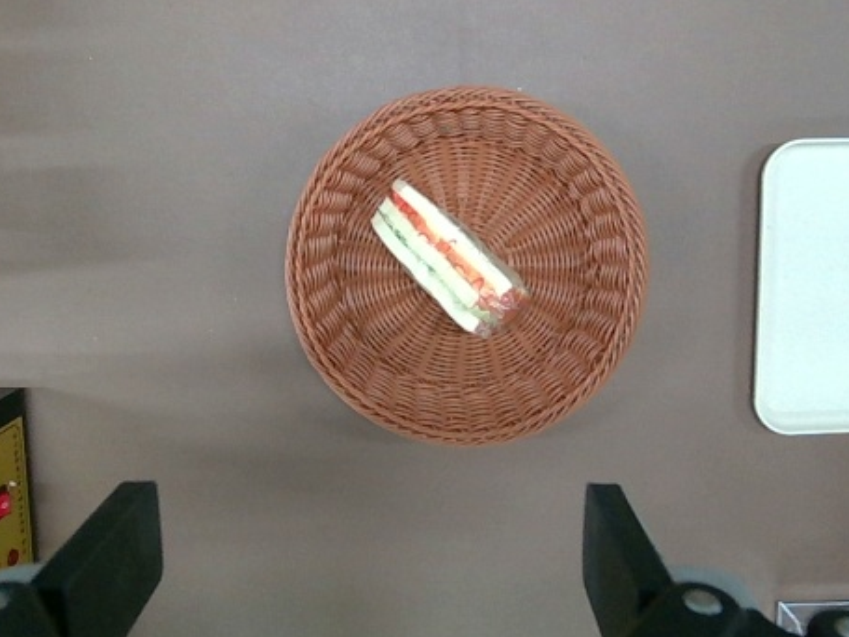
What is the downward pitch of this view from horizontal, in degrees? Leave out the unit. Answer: 79
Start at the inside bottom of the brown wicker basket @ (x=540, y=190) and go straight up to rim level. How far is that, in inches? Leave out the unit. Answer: 1.8
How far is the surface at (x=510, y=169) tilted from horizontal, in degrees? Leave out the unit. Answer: 4
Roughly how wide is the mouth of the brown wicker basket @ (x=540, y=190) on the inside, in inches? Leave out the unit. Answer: 10.8
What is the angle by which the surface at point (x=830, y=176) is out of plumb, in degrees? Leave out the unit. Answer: 90
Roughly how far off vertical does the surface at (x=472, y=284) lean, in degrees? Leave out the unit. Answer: 47
